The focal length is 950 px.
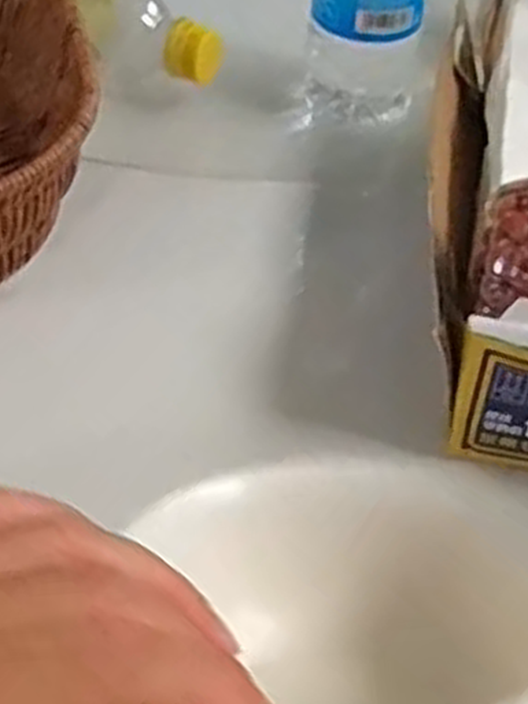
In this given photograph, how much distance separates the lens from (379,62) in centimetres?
61.4

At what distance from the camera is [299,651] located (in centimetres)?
24.1

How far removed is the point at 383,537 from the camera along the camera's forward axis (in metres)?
0.25

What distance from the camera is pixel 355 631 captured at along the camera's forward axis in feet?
0.79

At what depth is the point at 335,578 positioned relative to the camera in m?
0.24

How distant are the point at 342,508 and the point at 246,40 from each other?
17.50 inches

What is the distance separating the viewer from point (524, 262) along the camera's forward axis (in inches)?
12.91

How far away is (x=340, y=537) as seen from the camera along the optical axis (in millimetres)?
248

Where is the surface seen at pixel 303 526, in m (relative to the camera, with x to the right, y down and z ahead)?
(0.011, 0.047, 0.249)

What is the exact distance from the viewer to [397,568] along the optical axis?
24.5 cm

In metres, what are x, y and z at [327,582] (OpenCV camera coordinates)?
(0.017, 0.061, 0.245)

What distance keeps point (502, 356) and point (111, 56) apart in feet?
1.18

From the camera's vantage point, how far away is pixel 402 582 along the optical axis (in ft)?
0.80

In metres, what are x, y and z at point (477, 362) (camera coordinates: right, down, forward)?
(0.077, 0.005, 0.343)

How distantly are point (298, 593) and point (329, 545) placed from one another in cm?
1.5

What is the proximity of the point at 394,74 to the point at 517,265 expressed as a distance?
1.067 ft

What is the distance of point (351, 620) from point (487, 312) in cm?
13.5
